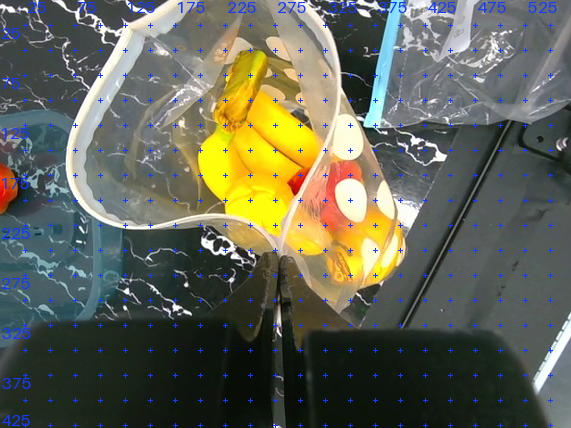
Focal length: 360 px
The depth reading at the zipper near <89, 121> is 190 millimetres.
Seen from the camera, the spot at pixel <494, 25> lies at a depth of 329 millimetres.
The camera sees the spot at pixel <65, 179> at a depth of 469 millimetres.
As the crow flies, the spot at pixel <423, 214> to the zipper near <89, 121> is 303 millimetres.
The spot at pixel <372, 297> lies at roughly 369 millimetres from the camera.
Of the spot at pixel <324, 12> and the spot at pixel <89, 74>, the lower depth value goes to the spot at pixel <324, 12>.
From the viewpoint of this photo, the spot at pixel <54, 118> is 376 millimetres away.
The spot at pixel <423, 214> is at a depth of 361 millimetres.
